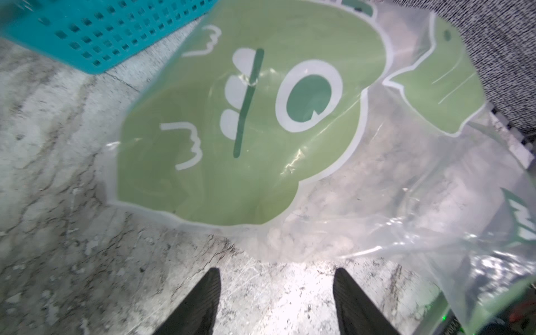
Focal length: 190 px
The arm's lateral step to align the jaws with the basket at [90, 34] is 16 cm to the left.
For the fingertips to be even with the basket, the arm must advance 13 cm.
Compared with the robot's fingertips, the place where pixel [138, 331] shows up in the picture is lower.
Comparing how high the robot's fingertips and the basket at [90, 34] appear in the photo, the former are lower.
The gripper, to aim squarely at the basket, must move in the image up.
